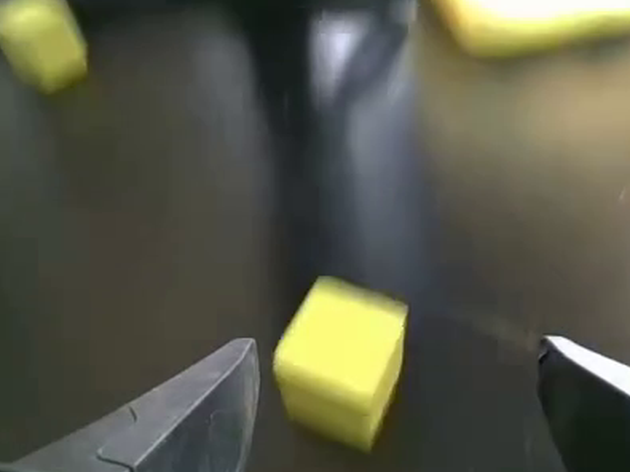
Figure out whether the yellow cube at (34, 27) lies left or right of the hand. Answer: Left.
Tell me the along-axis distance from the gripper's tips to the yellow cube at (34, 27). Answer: 7.7 in.
